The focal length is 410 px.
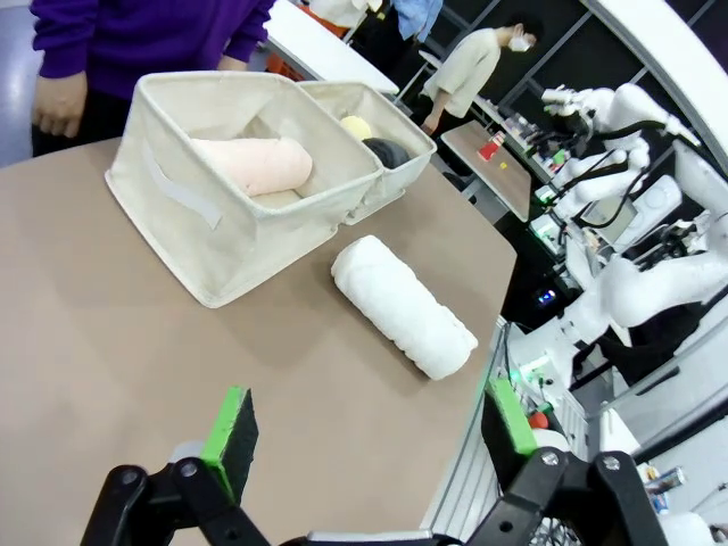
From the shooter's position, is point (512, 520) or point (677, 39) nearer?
point (512, 520)

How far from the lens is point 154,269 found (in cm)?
39.0

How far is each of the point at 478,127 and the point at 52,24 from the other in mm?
2539

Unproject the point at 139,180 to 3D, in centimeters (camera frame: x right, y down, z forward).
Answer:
(-23.8, -10.6, 38.9)

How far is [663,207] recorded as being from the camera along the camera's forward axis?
3.15 metres

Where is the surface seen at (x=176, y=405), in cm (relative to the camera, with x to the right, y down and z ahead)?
(-16.1, 10.9, 32.2)

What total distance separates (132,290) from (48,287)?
0.283 ft

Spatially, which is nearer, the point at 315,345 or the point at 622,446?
the point at 315,345

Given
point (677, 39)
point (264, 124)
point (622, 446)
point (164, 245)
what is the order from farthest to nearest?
point (677, 39)
point (622, 446)
point (264, 124)
point (164, 245)

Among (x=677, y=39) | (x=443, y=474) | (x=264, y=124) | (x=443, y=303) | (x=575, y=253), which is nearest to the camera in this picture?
(x=443, y=474)

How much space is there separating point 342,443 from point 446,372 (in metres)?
0.17

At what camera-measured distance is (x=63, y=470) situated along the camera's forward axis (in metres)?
0.23

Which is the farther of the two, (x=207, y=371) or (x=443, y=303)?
(x=443, y=303)

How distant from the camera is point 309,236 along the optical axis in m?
0.51

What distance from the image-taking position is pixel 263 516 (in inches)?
11.99

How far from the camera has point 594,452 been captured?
0.98m

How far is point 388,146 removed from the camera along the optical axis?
0.65m

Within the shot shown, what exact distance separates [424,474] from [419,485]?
1.8cm

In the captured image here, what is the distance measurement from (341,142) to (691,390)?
2700 millimetres

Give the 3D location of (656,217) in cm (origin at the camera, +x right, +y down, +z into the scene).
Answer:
(281.0, -59.0, 322.4)

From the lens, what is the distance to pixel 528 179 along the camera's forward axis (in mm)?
2504

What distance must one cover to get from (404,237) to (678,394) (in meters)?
2.50

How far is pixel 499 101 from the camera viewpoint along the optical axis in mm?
4176
